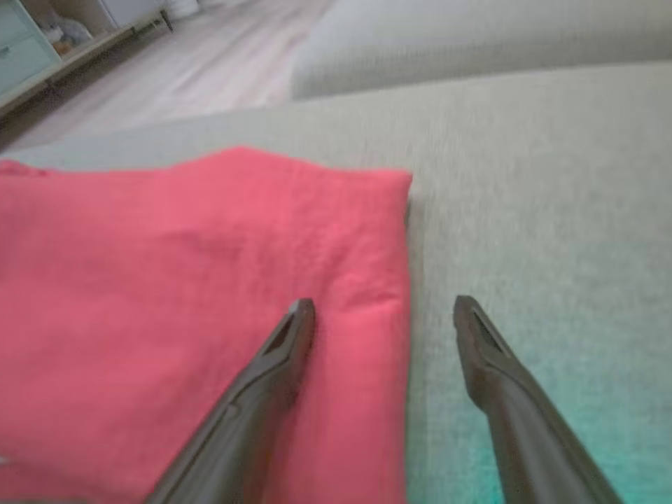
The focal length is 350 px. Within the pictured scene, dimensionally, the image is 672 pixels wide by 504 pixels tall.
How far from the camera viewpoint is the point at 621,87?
183mm

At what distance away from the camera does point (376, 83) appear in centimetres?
45.5

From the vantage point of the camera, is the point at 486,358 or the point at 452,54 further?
the point at 452,54

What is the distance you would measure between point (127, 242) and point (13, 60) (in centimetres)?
232.9

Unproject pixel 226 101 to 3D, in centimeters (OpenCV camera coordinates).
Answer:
(-41.6, -57.9, 142.9)

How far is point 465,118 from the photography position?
197 mm

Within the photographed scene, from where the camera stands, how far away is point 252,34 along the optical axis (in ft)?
6.733

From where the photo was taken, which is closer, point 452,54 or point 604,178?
point 604,178

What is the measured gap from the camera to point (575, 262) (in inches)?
4.24

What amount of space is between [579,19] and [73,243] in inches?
19.68

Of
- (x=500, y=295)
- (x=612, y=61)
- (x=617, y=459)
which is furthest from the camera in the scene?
(x=612, y=61)

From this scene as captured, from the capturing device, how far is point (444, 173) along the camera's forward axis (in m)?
0.163

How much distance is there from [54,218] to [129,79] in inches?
90.96

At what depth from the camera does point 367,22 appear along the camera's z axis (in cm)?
47.2

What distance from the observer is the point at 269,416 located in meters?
0.075

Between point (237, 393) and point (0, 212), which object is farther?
point (0, 212)

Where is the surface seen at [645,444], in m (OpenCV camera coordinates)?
(0.076, 0.047, 0.071)

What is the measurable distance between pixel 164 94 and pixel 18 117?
104.4 cm

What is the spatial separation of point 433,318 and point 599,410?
5.1cm

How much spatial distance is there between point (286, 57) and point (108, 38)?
1327 millimetres

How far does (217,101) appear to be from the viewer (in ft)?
4.773

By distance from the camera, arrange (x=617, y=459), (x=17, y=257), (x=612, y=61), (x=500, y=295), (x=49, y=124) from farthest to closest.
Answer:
(x=49, y=124)
(x=612, y=61)
(x=17, y=257)
(x=500, y=295)
(x=617, y=459)

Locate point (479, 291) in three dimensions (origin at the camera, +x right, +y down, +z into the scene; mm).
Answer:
(48, 13, 111)
